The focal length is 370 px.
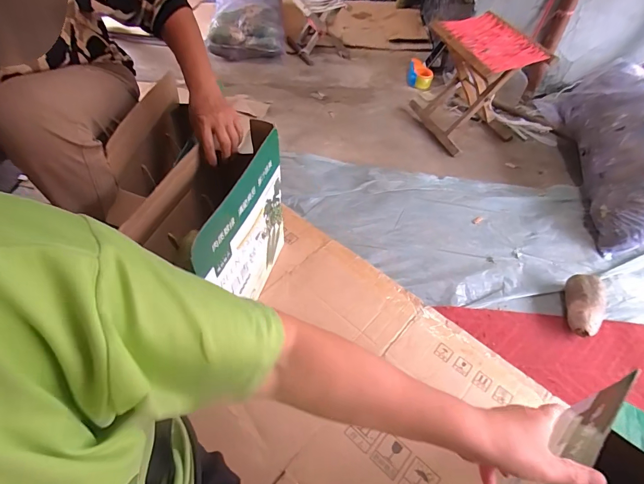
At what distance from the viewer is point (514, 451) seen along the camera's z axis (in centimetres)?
32.2

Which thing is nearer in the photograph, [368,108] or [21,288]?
[21,288]

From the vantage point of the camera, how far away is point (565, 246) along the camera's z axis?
3.374 ft

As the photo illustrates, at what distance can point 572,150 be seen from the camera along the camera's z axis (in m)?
1.28

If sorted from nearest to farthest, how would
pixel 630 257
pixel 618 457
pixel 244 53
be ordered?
pixel 618 457 → pixel 630 257 → pixel 244 53

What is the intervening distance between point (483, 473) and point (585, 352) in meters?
0.63

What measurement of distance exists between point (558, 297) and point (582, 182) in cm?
50.8

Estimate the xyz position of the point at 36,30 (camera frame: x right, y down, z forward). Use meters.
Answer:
(-0.486, -0.360, 0.628)

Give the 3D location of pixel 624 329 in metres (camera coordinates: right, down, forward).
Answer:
(0.718, 0.208, 0.875)

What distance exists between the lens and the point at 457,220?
1.10m

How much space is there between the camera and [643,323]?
2.927ft

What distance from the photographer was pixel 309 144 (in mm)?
1352

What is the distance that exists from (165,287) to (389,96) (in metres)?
1.53

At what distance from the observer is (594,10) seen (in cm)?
136.9

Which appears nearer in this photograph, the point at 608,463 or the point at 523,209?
the point at 608,463

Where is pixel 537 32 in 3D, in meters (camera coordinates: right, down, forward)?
(0.809, -0.784, 1.382)

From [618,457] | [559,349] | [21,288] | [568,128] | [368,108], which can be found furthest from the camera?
[368,108]

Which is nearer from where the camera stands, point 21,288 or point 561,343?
point 21,288

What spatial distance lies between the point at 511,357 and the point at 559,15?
4.044 feet

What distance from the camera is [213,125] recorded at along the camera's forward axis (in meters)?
0.70

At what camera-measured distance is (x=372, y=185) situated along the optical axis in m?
1.17

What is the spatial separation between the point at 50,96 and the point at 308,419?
71.8cm

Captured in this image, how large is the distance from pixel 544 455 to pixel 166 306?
1.111ft
